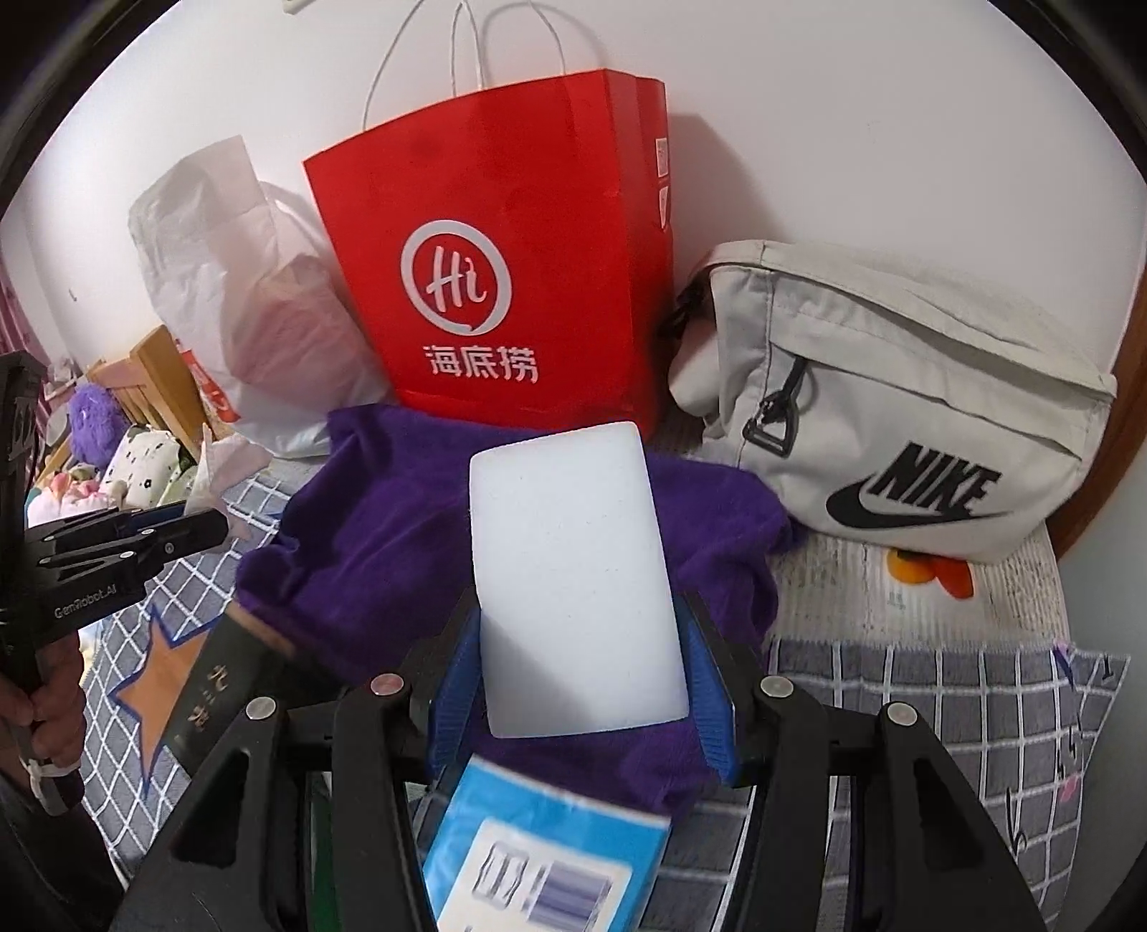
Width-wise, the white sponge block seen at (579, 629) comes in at 0.05 m.
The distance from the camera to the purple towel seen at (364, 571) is 0.29 m.
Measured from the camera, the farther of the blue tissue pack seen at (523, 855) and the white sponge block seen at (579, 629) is the blue tissue pack.
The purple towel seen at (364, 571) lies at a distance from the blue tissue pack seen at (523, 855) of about 0.23 m.
